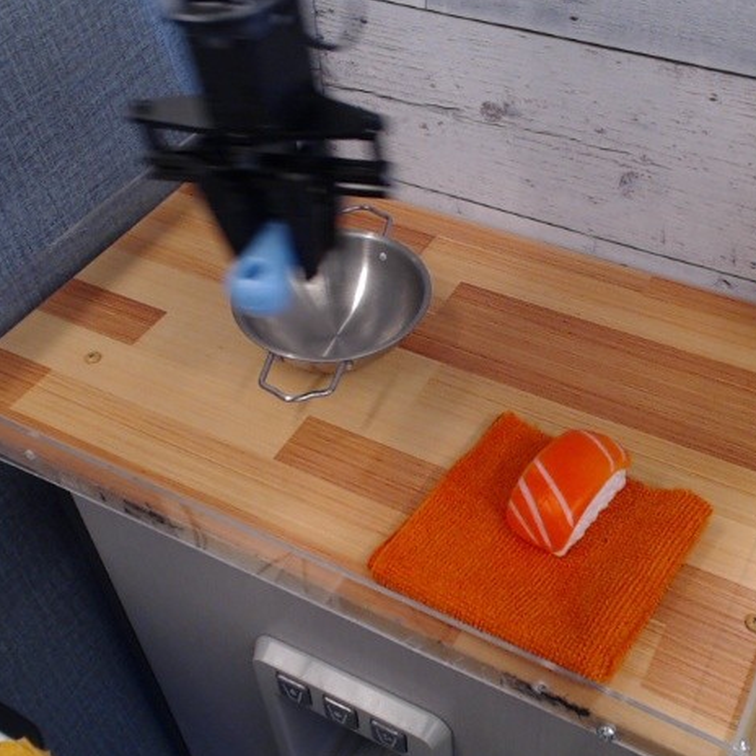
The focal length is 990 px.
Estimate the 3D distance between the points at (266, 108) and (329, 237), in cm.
7.0
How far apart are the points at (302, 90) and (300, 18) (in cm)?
2.5
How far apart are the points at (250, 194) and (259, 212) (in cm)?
0.8
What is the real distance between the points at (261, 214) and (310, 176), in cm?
5.2
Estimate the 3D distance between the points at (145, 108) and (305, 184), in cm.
7.3
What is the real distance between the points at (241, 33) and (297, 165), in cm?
5.2
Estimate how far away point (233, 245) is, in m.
0.399
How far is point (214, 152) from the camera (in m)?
0.379
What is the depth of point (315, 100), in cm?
37.3
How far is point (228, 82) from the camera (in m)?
0.348
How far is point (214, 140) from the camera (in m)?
0.380
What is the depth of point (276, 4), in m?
0.331
